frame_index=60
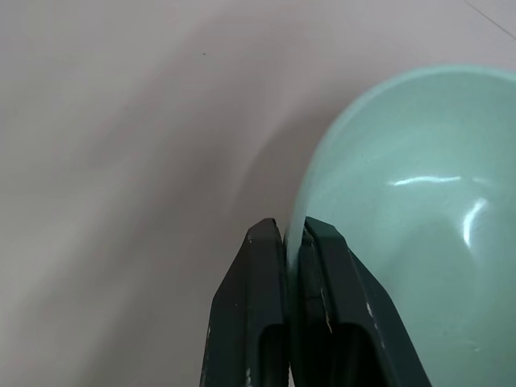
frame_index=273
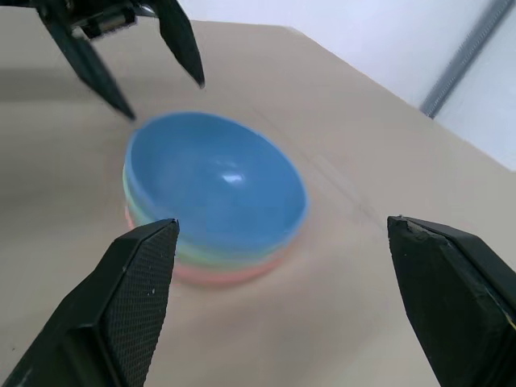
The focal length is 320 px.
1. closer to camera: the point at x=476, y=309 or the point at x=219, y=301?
the point at x=476, y=309
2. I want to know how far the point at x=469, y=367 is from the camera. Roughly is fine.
approx. 6 centimetres
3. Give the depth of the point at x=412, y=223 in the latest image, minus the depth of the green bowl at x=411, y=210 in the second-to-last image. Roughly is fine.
-3 centimetres
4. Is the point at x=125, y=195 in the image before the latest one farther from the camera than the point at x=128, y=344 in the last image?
yes
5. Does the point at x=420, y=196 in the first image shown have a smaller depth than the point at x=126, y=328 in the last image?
no
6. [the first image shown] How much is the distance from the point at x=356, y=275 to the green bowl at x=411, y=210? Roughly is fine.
approx. 7 centimetres
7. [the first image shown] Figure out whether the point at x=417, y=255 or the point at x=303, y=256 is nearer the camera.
the point at x=303, y=256
